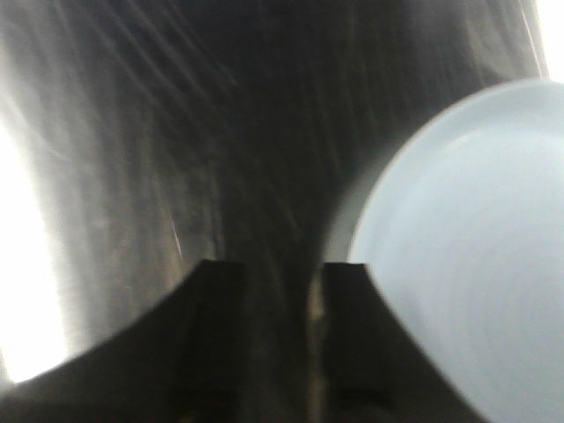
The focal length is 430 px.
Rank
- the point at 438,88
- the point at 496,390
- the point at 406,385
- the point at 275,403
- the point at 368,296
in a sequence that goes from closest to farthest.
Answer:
the point at 406,385 → the point at 368,296 → the point at 496,390 → the point at 275,403 → the point at 438,88

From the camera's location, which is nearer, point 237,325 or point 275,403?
point 237,325

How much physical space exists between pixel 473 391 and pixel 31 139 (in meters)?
0.190

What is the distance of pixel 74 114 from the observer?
0.587 feet

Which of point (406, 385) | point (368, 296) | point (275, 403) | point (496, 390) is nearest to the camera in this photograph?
point (406, 385)

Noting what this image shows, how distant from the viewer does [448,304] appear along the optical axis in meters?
0.150

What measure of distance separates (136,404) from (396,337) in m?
0.047

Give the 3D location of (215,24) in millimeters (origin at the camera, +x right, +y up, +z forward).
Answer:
(-25, 73, 191)

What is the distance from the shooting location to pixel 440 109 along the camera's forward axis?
0.652 feet

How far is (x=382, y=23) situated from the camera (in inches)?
7.83

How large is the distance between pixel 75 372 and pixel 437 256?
0.122m

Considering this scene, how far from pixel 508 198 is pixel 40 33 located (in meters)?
0.194

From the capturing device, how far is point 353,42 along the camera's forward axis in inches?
7.72

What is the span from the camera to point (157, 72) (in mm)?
185

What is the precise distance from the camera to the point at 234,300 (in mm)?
93

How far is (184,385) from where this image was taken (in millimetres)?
67

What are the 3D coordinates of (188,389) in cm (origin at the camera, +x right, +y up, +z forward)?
(-1.3, -3.1, 6.7)

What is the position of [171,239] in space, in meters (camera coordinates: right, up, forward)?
(-0.041, -0.019, 0.176)

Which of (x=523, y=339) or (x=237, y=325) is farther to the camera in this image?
(x=523, y=339)

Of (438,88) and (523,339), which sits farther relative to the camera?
(438,88)

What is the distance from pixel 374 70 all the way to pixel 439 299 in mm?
102

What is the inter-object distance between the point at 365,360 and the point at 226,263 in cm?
4.1

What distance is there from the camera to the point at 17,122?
0.176m
